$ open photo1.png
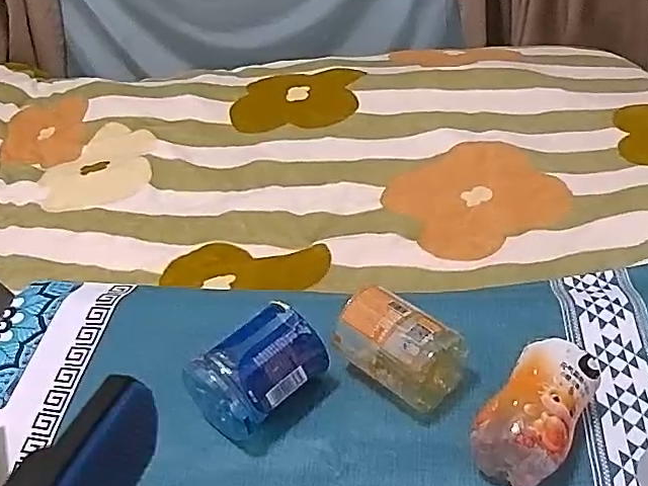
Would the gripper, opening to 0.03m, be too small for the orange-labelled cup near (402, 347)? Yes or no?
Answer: Yes
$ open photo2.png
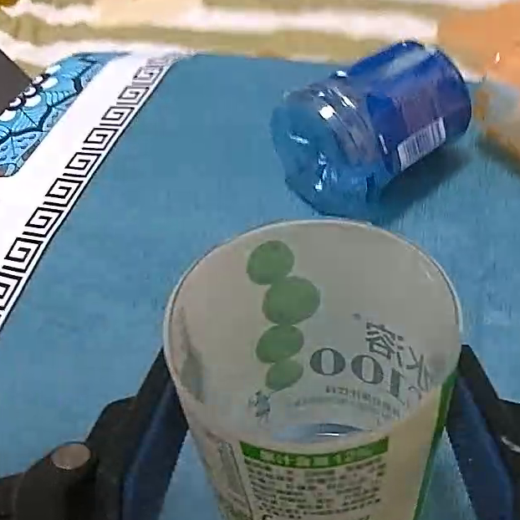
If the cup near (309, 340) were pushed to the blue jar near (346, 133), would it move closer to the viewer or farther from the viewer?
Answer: farther
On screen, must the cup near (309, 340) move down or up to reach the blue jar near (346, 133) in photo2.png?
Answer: up
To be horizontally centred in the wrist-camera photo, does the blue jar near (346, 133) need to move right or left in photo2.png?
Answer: left
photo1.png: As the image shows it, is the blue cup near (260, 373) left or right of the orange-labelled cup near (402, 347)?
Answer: left
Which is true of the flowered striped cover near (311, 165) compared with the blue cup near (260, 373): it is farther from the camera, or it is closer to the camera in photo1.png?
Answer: farther
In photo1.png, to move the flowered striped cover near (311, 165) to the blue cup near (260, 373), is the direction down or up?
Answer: down
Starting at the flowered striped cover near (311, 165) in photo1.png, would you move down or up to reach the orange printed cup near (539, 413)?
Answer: down
